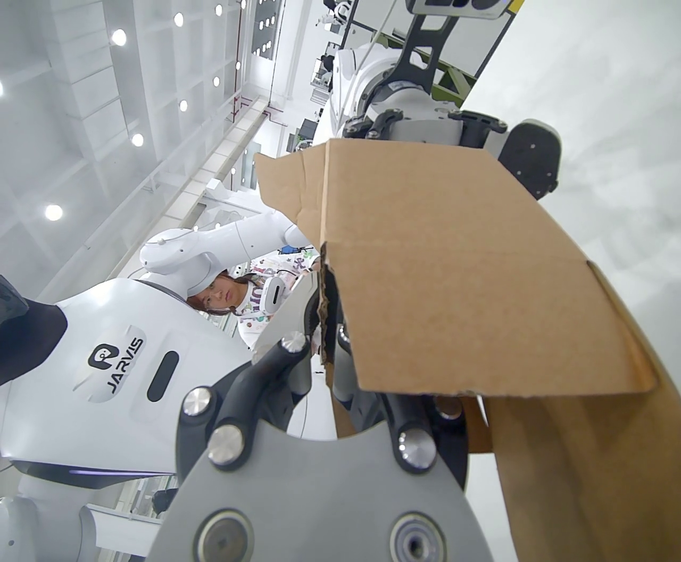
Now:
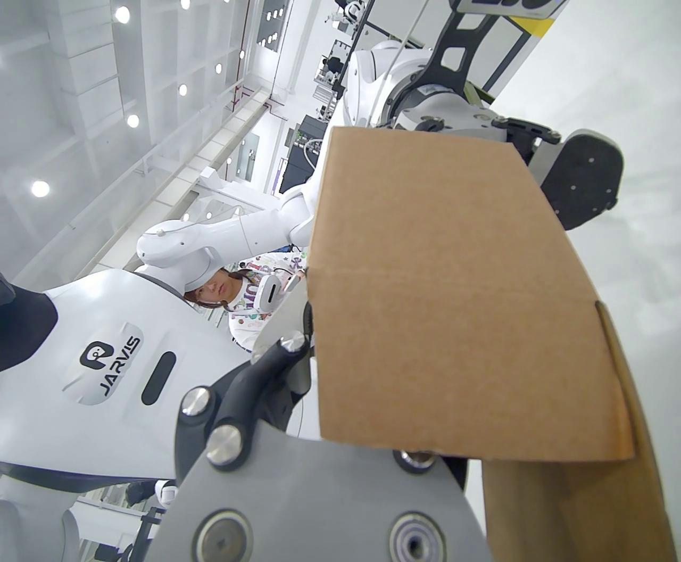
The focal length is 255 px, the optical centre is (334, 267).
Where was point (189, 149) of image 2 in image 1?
[194, 163]
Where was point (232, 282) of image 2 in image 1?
[237, 287]
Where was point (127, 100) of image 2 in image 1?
[131, 120]
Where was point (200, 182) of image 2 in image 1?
[206, 194]
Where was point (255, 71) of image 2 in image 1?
[252, 81]
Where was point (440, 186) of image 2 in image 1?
[350, 160]
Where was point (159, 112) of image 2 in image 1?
[162, 129]
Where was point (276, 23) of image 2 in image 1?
[269, 31]
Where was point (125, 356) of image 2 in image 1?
[130, 356]
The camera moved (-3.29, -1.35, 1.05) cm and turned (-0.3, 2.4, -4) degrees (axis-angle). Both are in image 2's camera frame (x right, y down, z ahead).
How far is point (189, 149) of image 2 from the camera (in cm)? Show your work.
Same point in image 1: (194, 163)
Lens distortion: small
Without the rotation = (194, 163) rotated by (0.3, -2.4, 4) degrees = (187, 149)
Parallax in x = 187 - 189 = -2 px, too small to triangulate
Depth ≈ 565.0 cm
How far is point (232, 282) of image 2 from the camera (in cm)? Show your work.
Same point in image 1: (237, 287)
Lens distortion: small
Without the rotation = (237, 287) rotated by (0.3, -2.4, 4) degrees = (223, 279)
Parallax in x = 223 - 232 = -9 px, too small to triangulate
Depth ≈ 98.9 cm
